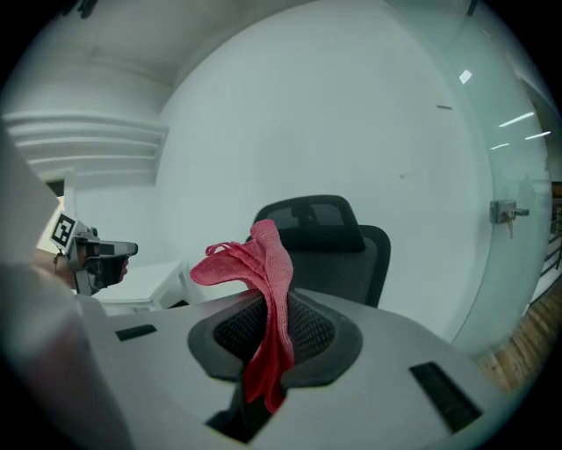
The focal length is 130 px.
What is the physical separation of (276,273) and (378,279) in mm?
420

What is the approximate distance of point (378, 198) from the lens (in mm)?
409

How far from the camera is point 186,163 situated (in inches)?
33.35

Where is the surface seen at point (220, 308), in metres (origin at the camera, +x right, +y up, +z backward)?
(-0.036, -0.050, -0.067)

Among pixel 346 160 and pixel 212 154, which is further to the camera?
pixel 212 154

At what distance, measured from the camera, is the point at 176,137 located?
881 mm

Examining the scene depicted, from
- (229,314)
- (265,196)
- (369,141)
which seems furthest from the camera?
(265,196)

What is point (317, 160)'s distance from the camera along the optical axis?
47.9cm

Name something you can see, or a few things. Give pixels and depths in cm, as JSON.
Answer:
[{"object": "red cloth", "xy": [277, 278], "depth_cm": 9.7}]

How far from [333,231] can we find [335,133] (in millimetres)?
377

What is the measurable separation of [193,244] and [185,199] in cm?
36.5

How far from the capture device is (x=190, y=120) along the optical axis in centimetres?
77.0

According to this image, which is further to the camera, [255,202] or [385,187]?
[255,202]

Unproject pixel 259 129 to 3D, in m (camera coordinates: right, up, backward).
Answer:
(-0.103, 0.448, -0.556)

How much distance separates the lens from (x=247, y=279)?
0.326 feet

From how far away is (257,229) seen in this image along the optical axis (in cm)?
10.8

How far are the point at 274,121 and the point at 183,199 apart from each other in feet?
3.005

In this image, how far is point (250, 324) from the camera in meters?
0.074
